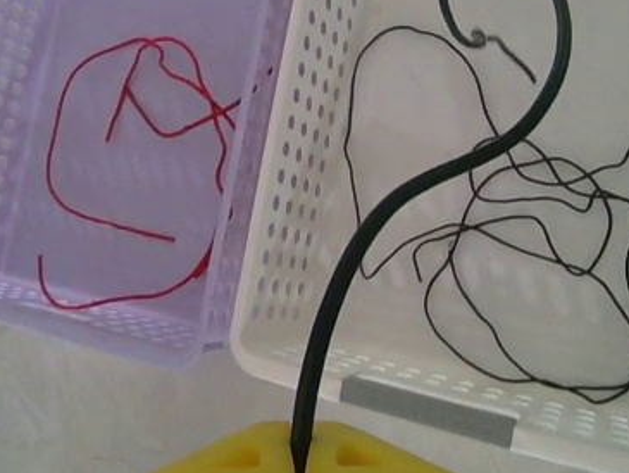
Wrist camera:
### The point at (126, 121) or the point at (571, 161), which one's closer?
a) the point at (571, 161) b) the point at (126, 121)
a

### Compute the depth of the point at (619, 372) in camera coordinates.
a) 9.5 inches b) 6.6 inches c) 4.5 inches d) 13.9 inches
d

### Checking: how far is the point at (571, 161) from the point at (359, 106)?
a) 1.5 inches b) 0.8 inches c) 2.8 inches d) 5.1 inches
d

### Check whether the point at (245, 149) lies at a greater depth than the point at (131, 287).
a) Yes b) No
b

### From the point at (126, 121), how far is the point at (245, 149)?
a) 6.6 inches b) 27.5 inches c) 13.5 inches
a

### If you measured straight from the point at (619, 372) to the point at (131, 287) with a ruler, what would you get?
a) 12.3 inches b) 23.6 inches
a

